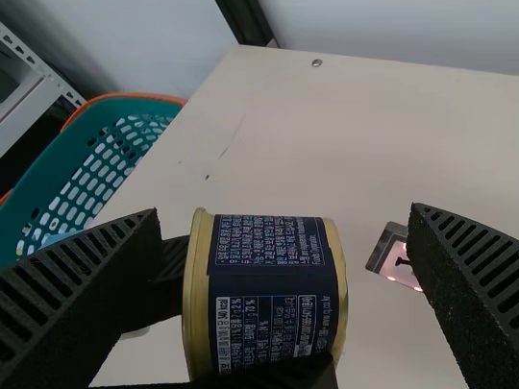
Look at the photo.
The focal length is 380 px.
1. For a two-finger grasp, how wide is the can at (269, 288)? I need it in centimeters. Digits only.
5.2
2. Find the depth of the can at (269, 288). I need it in centimeters. Digits only.
11.9
